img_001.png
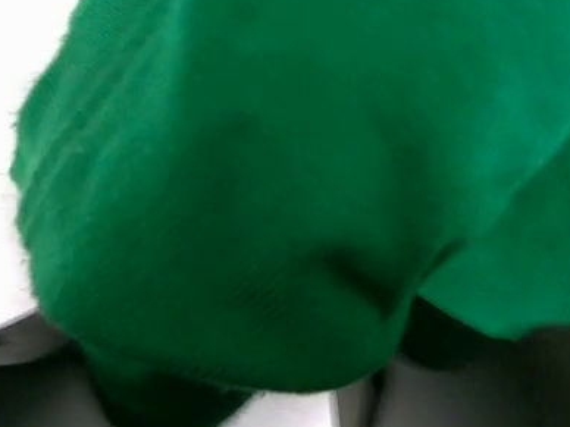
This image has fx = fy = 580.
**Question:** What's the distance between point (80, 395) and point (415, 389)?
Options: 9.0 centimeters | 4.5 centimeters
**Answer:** 4.5 centimeters

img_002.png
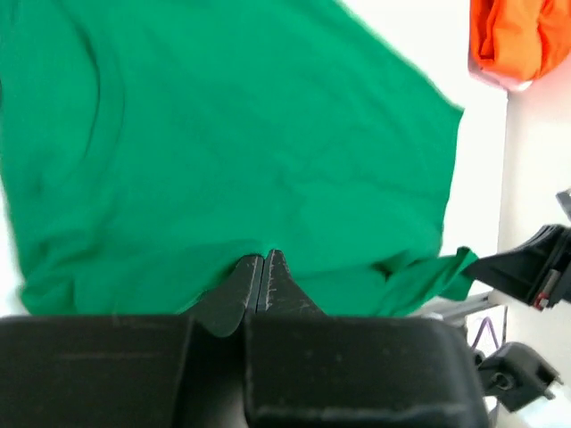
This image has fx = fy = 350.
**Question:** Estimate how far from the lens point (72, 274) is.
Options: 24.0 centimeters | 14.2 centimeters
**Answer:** 24.0 centimeters

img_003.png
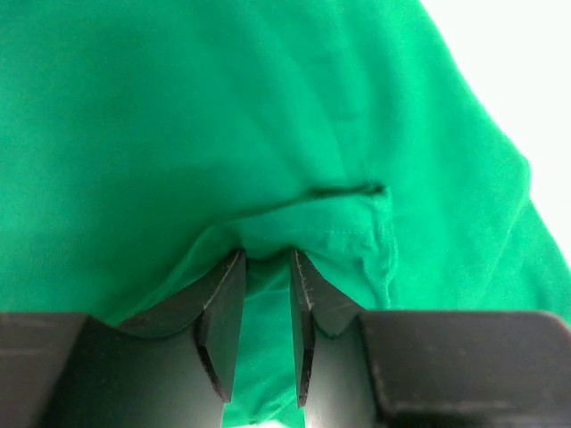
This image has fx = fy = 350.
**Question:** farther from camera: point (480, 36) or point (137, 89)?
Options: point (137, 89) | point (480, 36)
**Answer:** point (480, 36)

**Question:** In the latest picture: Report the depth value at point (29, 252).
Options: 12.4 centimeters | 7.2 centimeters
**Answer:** 12.4 centimeters

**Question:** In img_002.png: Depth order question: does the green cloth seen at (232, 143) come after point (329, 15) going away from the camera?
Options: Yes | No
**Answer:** No

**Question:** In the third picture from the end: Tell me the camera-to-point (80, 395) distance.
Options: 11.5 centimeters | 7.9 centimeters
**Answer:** 7.9 centimeters

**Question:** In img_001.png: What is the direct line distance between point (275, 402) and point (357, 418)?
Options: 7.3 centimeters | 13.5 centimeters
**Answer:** 7.3 centimeters

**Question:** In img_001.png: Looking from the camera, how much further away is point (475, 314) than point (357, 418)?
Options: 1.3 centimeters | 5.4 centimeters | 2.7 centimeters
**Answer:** 5.4 centimeters

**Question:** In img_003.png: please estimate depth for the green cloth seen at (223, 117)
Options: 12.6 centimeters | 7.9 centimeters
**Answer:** 12.6 centimeters

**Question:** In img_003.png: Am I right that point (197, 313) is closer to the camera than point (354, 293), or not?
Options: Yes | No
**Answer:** Yes

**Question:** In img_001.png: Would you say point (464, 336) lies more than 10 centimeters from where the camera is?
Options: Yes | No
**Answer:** No

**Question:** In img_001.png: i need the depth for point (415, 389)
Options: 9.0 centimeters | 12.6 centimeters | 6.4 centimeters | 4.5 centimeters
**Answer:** 6.4 centimeters

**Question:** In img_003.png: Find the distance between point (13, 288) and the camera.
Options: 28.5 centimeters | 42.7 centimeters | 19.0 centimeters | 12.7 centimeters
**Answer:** 12.7 centimeters

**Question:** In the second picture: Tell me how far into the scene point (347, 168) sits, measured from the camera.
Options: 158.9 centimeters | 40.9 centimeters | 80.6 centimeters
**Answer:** 40.9 centimeters

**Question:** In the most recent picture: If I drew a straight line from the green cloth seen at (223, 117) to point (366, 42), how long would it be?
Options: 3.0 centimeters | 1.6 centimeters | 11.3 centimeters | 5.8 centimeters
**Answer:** 5.8 centimeters

